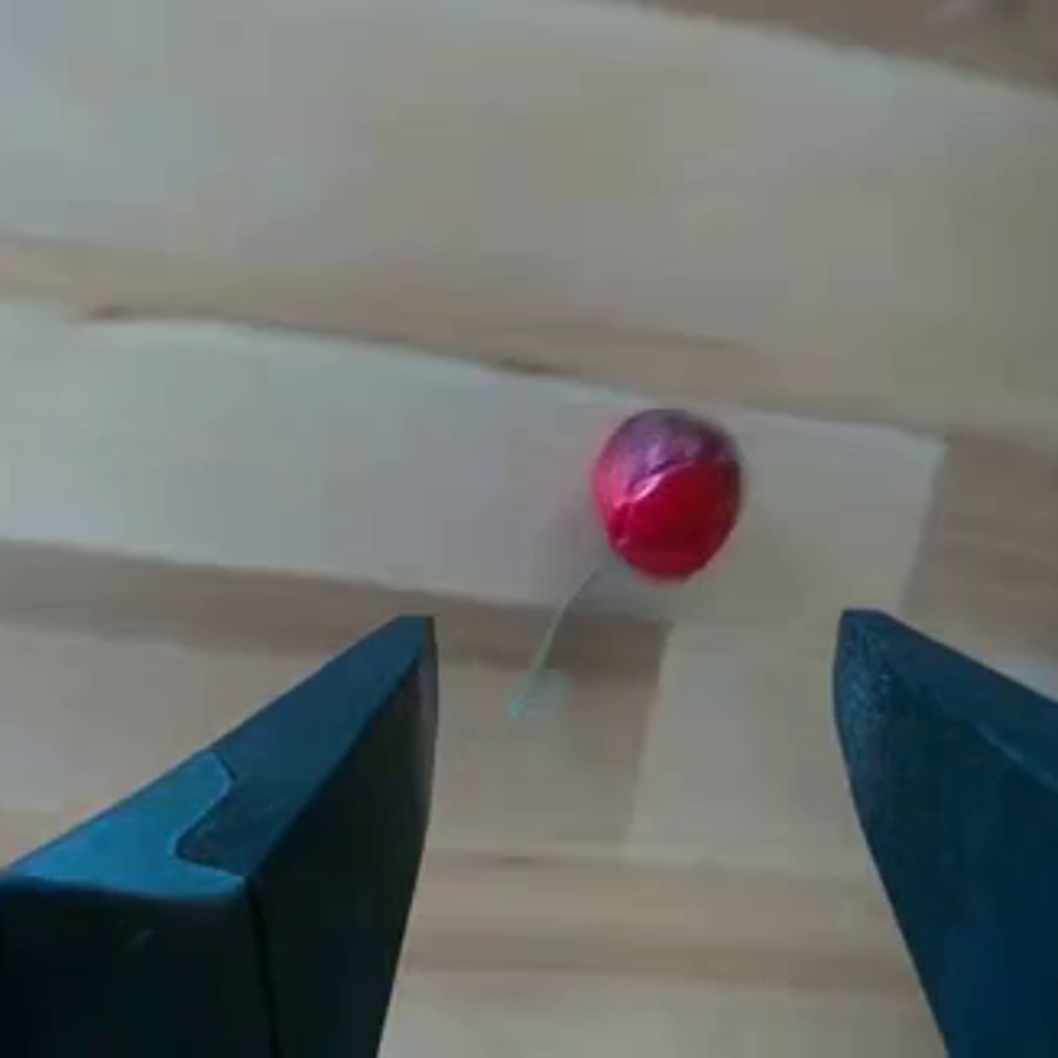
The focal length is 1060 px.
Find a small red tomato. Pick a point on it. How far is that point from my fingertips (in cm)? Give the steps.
Where the fingertips would meet: at (641, 658), depth: about 10.9 cm
Small red tomato: at (670, 485), depth: about 15.5 cm
Ahead = object depth - fingertip depth = 15.5 - 10.9 = 4.6 cm
Right of the fingertips: about 0.9 cm
Down from the fingertips: about -1.8 cm
Distance = sqrt(ahead^2 + right^2 + down^2) = sqrt(4.6^2 + 0.9^2 + (-1.8)^2) = 5.0 cm
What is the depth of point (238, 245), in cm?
14.9
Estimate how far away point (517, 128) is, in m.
0.150
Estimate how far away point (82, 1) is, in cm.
14.0
